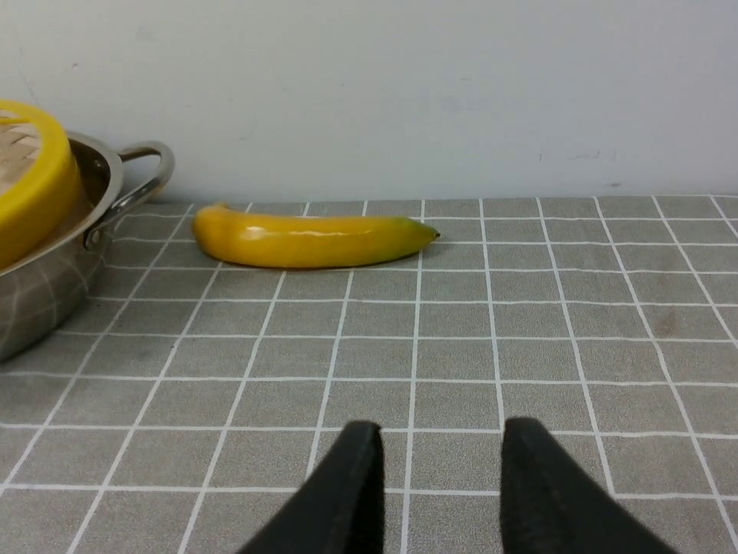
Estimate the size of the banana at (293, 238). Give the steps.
Physical span: about 16.6 cm
Edge pixels: (193, 232), (423, 248)
Span in pixels = sqrt((423 - 193)^2 + (248 - 232)^2) = 231 px
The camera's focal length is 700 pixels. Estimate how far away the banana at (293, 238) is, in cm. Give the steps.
Depth = focal length * physical span / span in pixels = 700 * 16.6 / 231 = 50.3 cm
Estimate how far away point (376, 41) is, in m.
0.525
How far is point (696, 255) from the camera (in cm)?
50.7
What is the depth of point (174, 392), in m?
0.387
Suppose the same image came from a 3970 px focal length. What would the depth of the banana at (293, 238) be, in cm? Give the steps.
Depth = focal length * physical span / span in pixels = 3970 * 16.6 / 231 = 285.3 cm
